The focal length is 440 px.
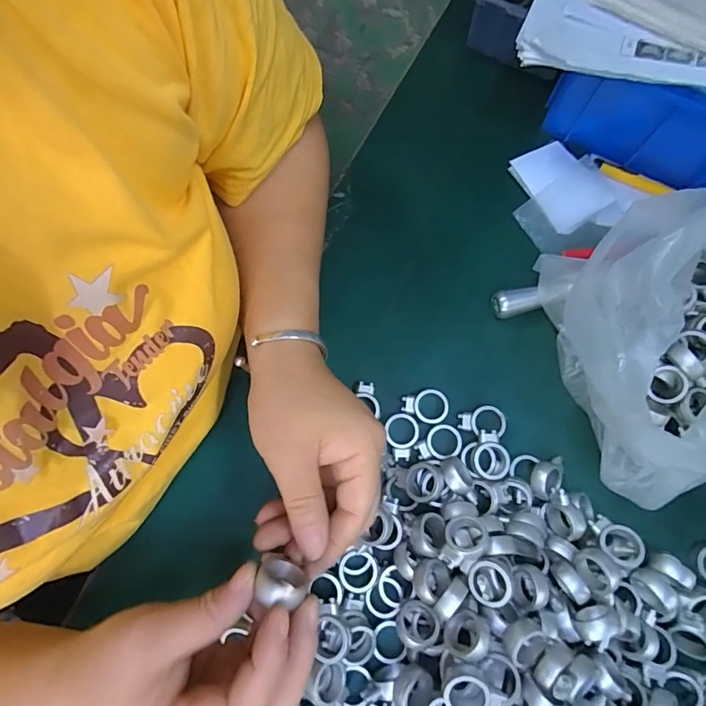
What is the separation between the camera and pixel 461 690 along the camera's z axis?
0.836 ft

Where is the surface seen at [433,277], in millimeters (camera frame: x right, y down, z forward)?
(67, -63, 369)

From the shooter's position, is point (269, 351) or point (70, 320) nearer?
point (70, 320)

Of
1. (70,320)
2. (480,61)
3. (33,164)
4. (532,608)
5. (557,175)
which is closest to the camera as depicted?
(33,164)

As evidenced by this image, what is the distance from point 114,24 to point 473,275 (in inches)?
11.34

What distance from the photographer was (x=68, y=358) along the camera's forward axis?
19.5cm

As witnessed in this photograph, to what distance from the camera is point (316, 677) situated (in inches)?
10.63

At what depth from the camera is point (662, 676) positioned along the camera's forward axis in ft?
0.920

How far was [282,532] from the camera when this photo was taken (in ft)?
0.791

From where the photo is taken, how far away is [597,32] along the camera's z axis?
12.23 inches

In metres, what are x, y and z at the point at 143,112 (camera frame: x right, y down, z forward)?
(-0.077, -0.088, 0.163)

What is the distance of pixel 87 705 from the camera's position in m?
0.198

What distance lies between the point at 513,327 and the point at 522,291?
0.029 metres

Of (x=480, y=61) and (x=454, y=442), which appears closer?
(x=454, y=442)

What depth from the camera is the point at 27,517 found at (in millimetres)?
202

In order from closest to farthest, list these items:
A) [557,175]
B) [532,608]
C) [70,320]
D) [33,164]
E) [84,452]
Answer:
[33,164] < [70,320] < [84,452] < [532,608] < [557,175]

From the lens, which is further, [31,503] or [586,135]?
[586,135]

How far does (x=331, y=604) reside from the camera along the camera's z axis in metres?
0.277

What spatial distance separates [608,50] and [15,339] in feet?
1.257

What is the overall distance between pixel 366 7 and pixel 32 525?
1846 millimetres

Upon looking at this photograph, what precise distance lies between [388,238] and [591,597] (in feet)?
0.974

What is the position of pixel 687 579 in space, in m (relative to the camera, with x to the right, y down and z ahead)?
(0.210, 0.142, 0.278)

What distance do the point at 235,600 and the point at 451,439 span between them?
0.178 metres
